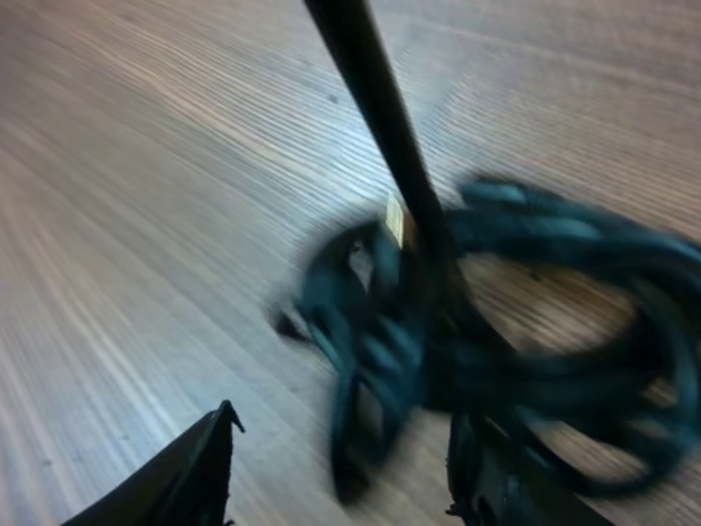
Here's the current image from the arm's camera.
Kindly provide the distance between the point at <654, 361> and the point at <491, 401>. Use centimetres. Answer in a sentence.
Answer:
As the crow flies, the point at <654, 361> to the point at <491, 401> is 5.5 cm.
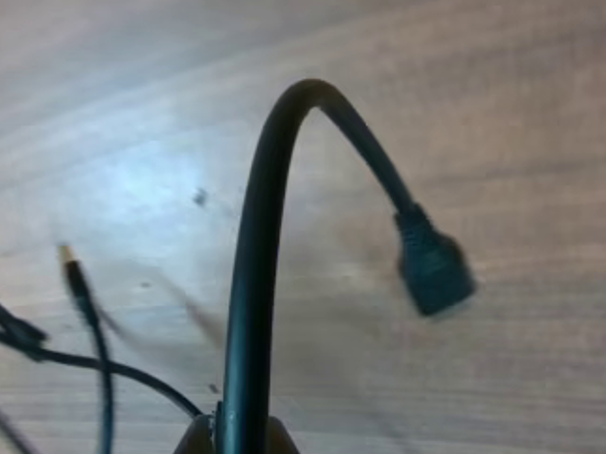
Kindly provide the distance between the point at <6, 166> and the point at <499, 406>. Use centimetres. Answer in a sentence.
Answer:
As the crow flies, the point at <6, 166> to the point at <499, 406> is 39.6 cm.
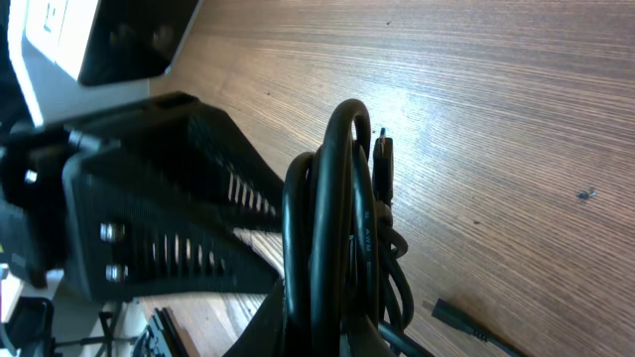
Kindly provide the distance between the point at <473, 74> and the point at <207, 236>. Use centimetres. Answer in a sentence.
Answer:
As the crow flies, the point at <473, 74> to the point at <207, 236> is 28.8 cm.
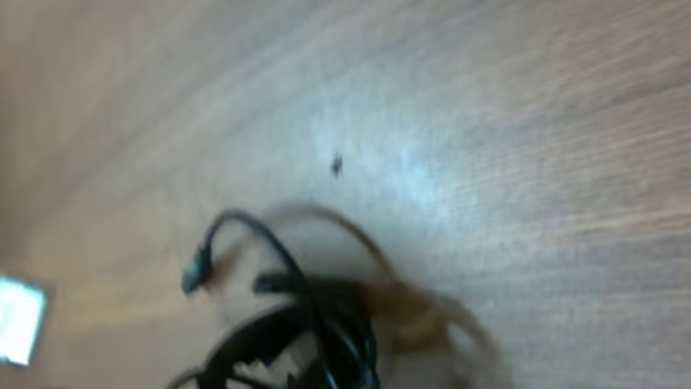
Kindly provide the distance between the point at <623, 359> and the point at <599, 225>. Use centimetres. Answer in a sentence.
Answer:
As the crow flies, the point at <623, 359> to the point at <599, 225> is 5.3 cm.
